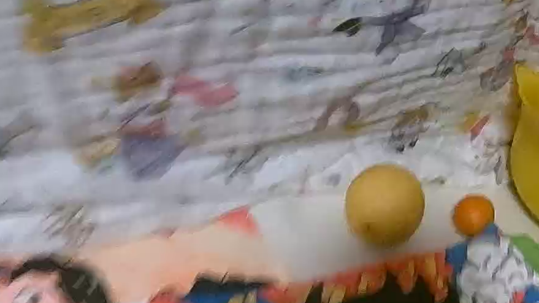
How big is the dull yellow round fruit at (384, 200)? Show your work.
Real size ≈ 5.7 cm
Edge pixels: (384, 164), (384, 246)
Apparent size = 246 − 164 = 82 px
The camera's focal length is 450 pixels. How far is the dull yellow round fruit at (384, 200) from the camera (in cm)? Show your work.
Distance = focal length × real size ÷ apparent size = 450 × 5.7 ÷ 82 = 31.3 cm
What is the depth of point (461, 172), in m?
0.390
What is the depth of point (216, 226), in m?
0.310
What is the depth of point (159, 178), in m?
0.280
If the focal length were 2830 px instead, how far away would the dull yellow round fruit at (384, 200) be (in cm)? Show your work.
Distance = focal length × real size ÷ apparent size = 2830 × 5.7 ÷ 82 = 196.7 cm
